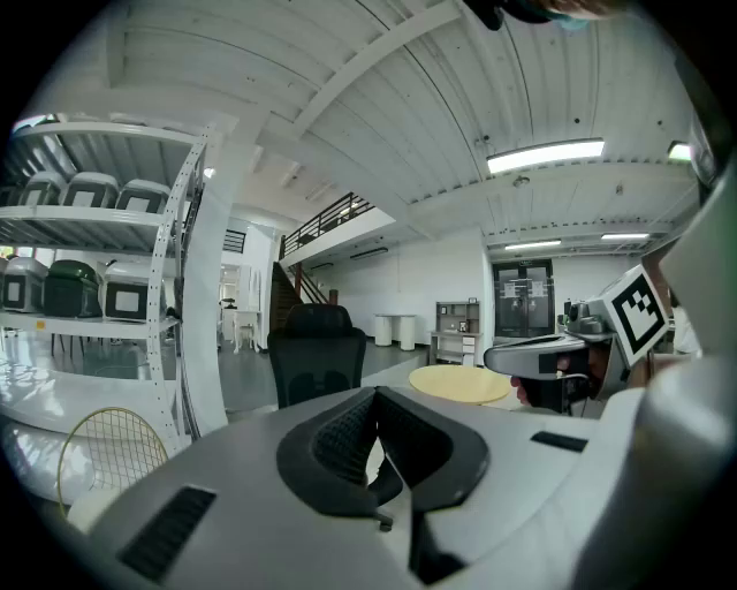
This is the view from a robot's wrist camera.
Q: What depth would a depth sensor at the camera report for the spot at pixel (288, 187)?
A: 6.19 metres
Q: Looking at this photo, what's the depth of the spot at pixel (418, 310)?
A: 3.81 metres
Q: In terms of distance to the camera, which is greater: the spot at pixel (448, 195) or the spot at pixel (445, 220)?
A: the spot at pixel (445, 220)
